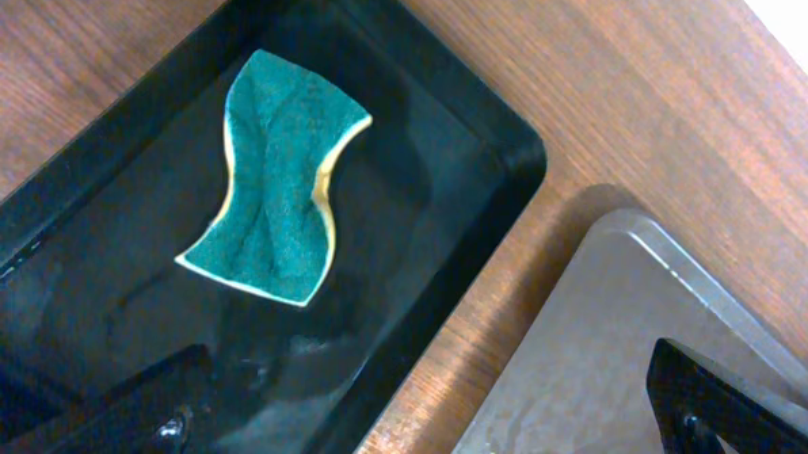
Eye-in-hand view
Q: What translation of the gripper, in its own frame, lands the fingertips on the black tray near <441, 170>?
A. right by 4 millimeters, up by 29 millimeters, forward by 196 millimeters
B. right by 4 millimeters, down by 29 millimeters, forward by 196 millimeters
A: B. right by 4 millimeters, down by 29 millimeters, forward by 196 millimeters
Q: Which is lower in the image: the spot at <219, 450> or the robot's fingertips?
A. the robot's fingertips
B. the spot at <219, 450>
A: B. the spot at <219, 450>
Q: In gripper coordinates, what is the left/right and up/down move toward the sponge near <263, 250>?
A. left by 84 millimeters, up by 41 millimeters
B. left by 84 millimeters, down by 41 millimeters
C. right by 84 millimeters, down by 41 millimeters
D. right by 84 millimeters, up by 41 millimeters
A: B. left by 84 millimeters, down by 41 millimeters
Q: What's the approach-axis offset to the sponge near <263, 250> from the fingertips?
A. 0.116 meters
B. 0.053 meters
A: A. 0.116 meters
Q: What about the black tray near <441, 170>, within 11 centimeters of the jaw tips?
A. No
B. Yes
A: A. No
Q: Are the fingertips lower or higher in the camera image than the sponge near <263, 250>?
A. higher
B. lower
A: B. lower
